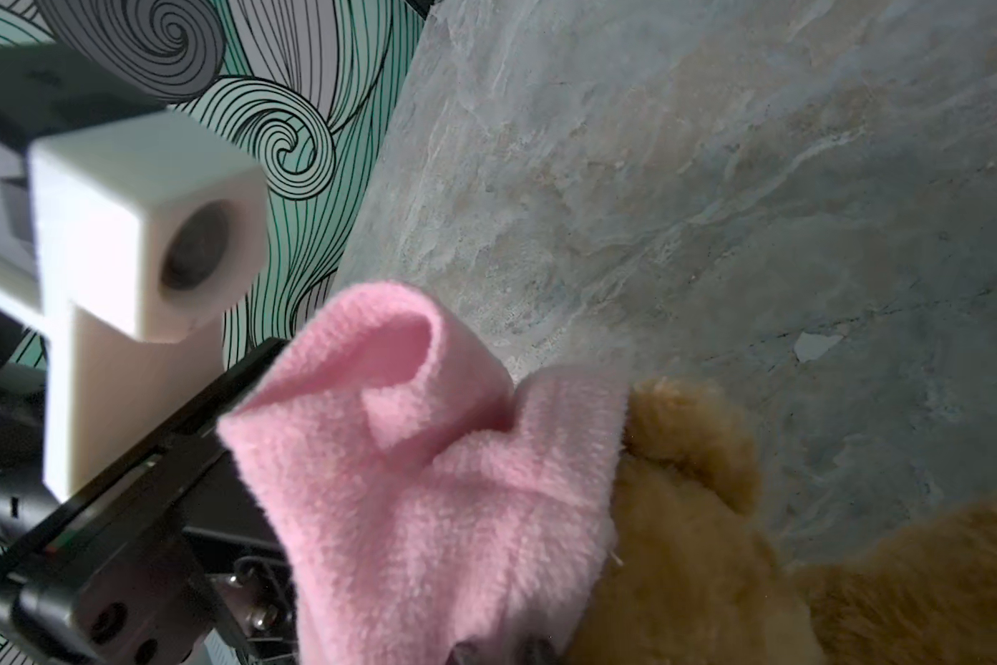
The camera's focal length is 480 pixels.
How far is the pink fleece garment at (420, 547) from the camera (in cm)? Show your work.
Actual size ≈ 7.1 cm
Opposite edges: (237, 466), (579, 617)
Apparent size = sqrt((579 - 237)^2 + (617 - 466)^2) = 374 px
Depth = focal length * actual size / apparent size = 480 * 7.1 / 374 = 9.1 cm
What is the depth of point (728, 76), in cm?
31.7
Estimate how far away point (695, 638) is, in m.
0.097
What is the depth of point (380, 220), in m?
0.590
